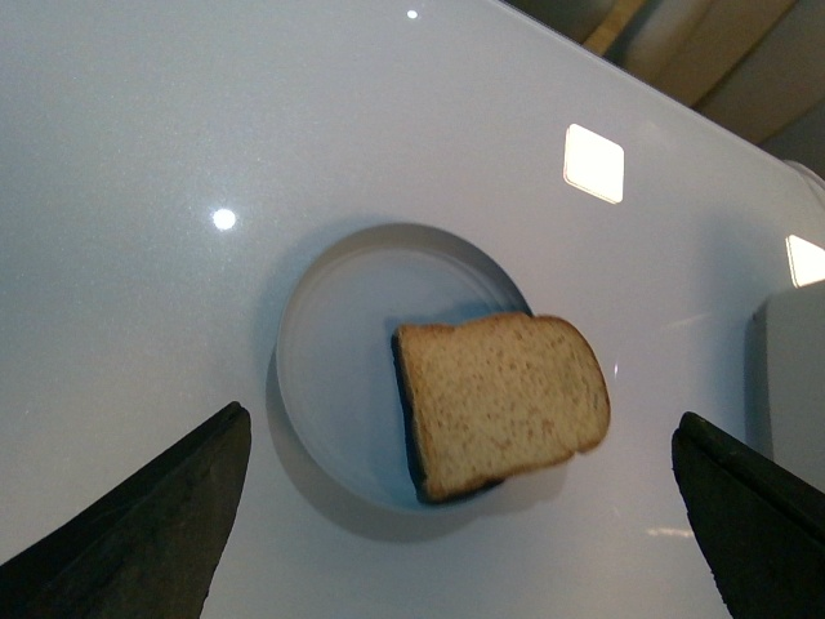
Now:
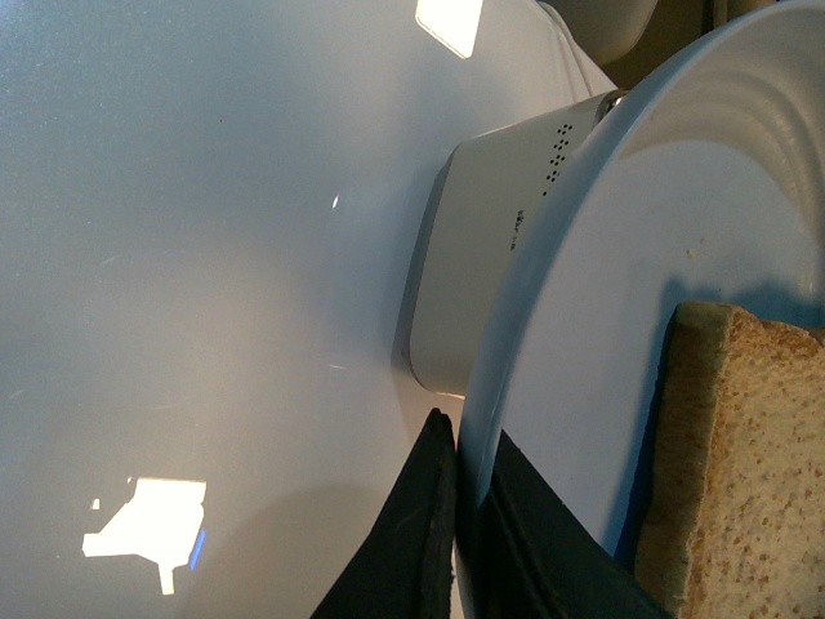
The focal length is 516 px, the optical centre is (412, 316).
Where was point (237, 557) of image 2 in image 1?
out of view
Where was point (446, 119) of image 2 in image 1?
[743, 283]
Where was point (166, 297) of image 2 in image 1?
[582, 465]
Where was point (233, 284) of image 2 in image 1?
[623, 450]
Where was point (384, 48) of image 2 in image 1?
[683, 236]
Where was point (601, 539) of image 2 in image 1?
moved
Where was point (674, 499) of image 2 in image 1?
moved
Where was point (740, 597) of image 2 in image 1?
moved
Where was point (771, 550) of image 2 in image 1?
moved
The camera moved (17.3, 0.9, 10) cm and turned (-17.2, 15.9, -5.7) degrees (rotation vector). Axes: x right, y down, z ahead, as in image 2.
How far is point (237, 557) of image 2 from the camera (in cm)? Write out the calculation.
Same point in image 1: out of view, so can't triangulate
Depth: about 36.7 cm
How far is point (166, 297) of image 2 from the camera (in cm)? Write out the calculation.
Same point in image 1: (582, 465)
Lens distortion: small
With the camera's turn undone = (582, 465) rotated by (17.2, -15.9, 5.7) degrees = (422, 310)
Shift in x = 422 - 166 = 256 px
Pixels from centre = 422 - 412 = 10 px
Depth = (focal length * move right - pixels from centre * move ahead) / shift = (516 * 17.3 - 10 * 10) / 256 = (8926.8 - 100) / 256 = 8826.8 / 256 = 34.5 cm
